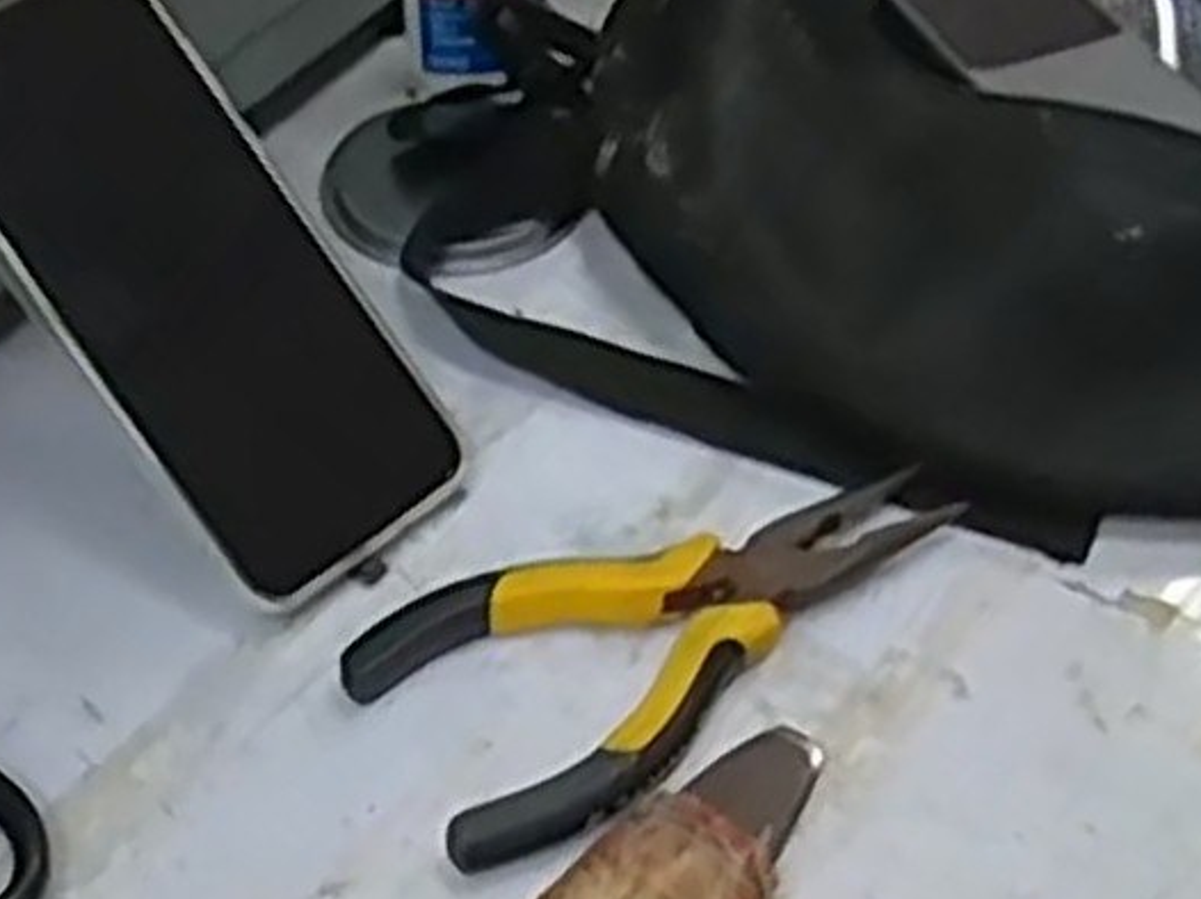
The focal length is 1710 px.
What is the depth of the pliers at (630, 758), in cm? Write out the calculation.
Opposite edges: (445, 835), (963, 510)
Actual size across the line of sight ≈ 14.8 cm
Size in the image = √((963 − 445)² + (835 − 510)²) = 612 px
Distance from the camera = focal length × actual size ÷ size in the image = 1710 × 14.8 ÷ 612 = 41.4 cm
